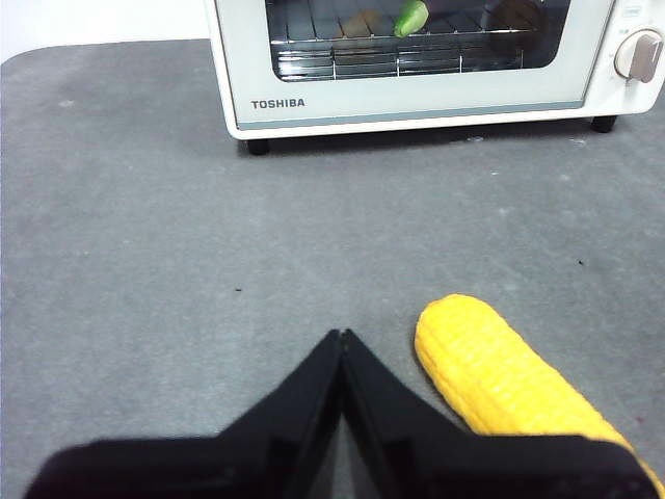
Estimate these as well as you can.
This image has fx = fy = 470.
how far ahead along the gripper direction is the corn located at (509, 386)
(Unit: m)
Something like 0.050 metres.
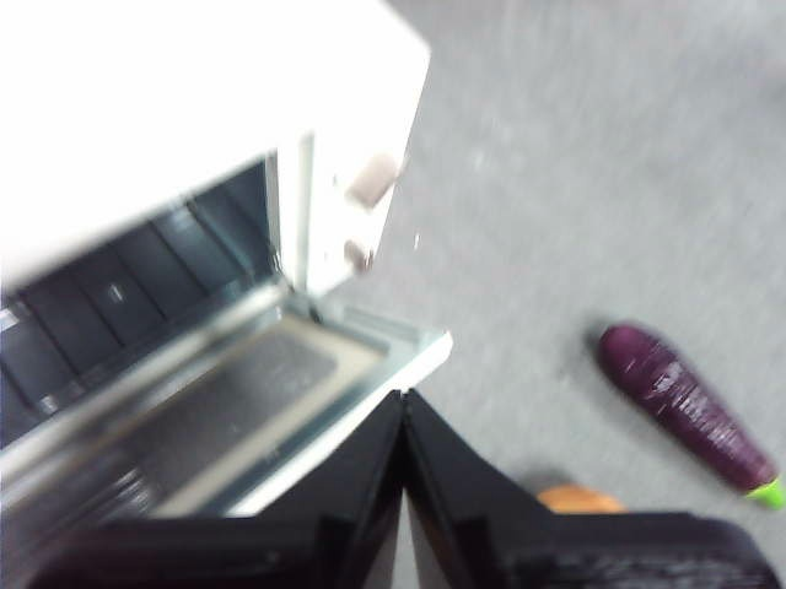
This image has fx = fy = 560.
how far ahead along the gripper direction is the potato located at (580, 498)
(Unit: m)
Something like 0.167 metres.
